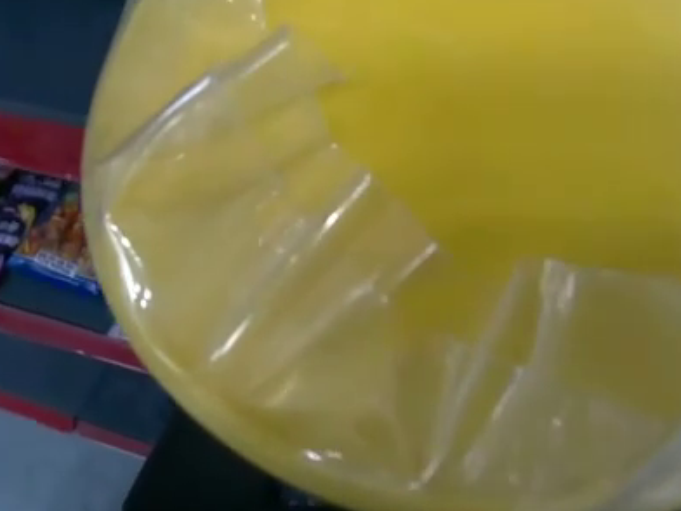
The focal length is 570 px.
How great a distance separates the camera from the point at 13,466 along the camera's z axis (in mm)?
1158

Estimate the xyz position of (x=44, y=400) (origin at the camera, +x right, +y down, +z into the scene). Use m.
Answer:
(-0.603, 0.298, 1.173)

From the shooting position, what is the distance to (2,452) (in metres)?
1.174

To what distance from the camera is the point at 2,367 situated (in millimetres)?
1220

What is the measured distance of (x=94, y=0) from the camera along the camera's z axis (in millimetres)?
509

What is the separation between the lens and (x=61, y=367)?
1.202m

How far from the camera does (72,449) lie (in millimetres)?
1164

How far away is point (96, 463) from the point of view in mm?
1145

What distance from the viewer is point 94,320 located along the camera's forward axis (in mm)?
794

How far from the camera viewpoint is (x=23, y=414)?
3.921ft
